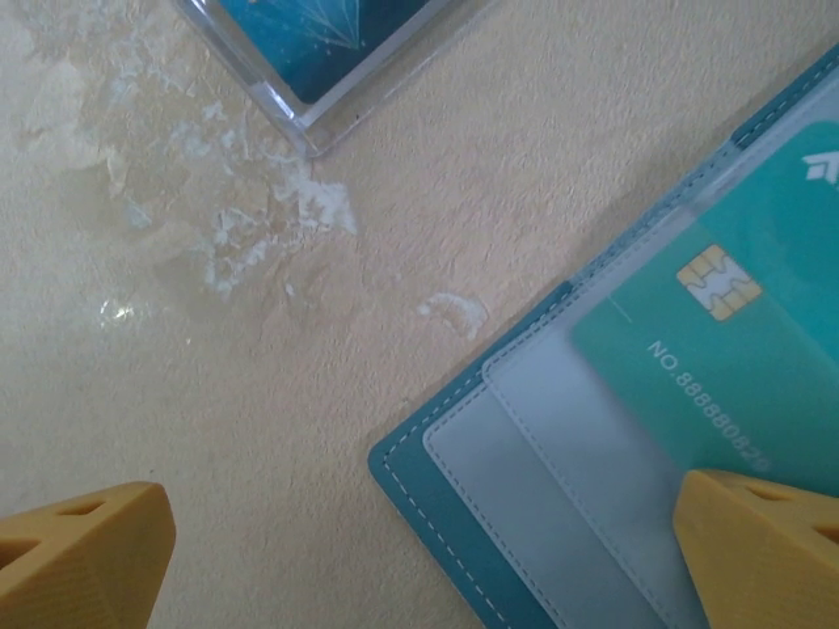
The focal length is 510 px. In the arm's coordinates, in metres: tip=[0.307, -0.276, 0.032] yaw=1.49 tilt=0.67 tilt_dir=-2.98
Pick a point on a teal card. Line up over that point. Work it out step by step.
Teal card: at (715, 341)
Going straight down, the gripper lands at: (430, 487)
Error right in the image: about 0.055 m
Error up in the image: about 0.029 m
Image right, in the arm's axes = (cos(yaw), sin(yaw)) = (cos(1.49), sin(1.49)) = (0.081, 0.997)
Image up, in the arm's axes = (-sin(yaw), cos(yaw)) = (-0.997, 0.081)
Move = error right * image right + error up * image up = 0.055 * (0.081, 0.997) + 0.029 * (-0.997, 0.081) = (-0.024, 0.057) m
New position = tip + move = (0.307, -0.276) + (-0.024, 0.057) = (0.283, -0.219) m
Length of the move = sqrt((-0.024)^2 + 0.057^2) = 0.062 m
Already lined up (within 0.02 m)? 0.062 >= 0.02, so no
